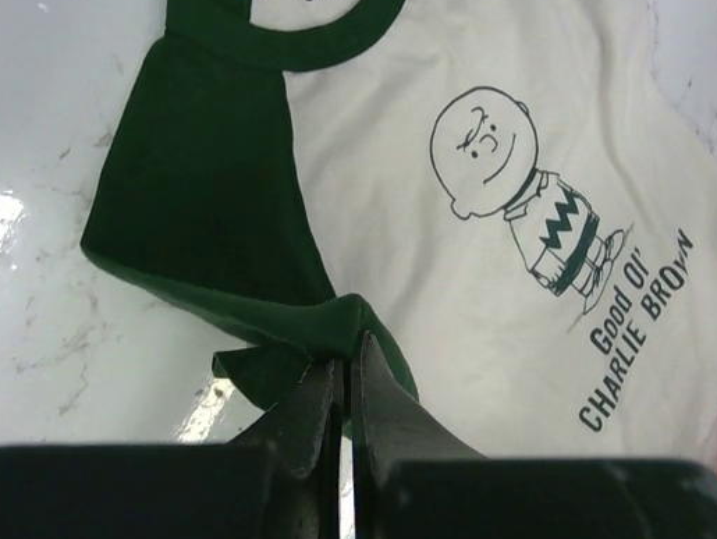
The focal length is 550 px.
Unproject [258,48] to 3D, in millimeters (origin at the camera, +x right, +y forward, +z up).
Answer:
(-58, 315, 127)

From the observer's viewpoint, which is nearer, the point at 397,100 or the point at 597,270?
the point at 397,100

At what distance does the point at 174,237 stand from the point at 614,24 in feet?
1.110

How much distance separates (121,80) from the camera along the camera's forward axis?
0.291m

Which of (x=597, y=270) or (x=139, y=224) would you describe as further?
(x=597, y=270)

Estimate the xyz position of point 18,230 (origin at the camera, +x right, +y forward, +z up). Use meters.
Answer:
(-0.173, 0.274, 0.020)

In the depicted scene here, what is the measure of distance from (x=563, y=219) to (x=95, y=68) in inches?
13.56

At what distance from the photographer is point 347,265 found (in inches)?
14.05

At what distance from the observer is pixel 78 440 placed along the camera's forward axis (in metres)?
0.292

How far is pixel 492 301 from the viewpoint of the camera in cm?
41.0

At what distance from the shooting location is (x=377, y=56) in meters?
0.357

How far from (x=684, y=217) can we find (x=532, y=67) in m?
0.220

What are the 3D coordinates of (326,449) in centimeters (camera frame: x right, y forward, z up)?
(-0.4, 7.5, -2.5)

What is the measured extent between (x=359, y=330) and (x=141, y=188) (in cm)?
20.3

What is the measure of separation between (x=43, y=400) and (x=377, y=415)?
0.262m

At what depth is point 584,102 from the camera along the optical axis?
434 mm

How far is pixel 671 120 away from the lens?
48.7cm

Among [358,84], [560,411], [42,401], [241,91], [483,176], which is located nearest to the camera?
[42,401]

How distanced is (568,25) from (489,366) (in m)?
0.262

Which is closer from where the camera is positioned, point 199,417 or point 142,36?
point 142,36

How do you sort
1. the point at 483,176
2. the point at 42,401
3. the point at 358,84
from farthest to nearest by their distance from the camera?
the point at 483,176, the point at 358,84, the point at 42,401

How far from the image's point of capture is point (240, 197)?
12.65 inches

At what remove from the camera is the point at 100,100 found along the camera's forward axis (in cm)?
28.7
